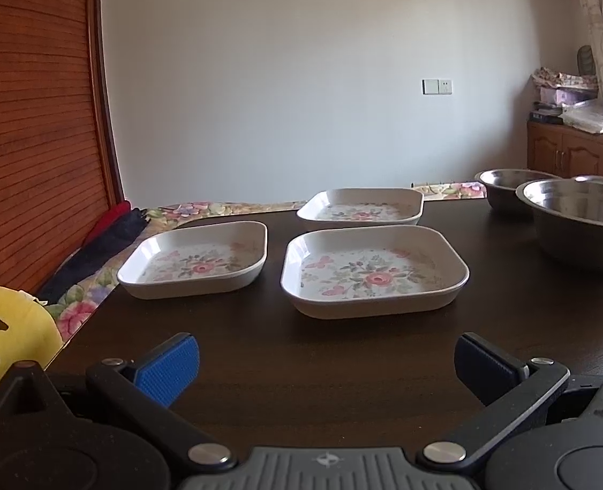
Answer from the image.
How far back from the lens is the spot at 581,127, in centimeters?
The depth is 152.7 cm.

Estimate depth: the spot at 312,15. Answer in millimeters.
Roughly 1898 mm.

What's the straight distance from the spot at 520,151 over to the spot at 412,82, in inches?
Just about 30.9 in.

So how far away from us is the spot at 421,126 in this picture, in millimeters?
Somewhere near 2090 mm.

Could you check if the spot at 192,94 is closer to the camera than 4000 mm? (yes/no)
Yes.

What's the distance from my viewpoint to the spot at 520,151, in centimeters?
Maybe 209.8 cm.

